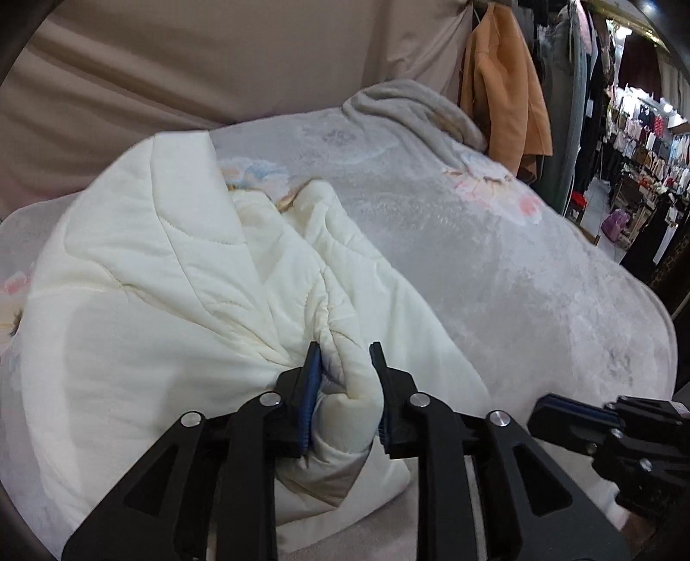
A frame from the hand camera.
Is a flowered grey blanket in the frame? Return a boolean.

true

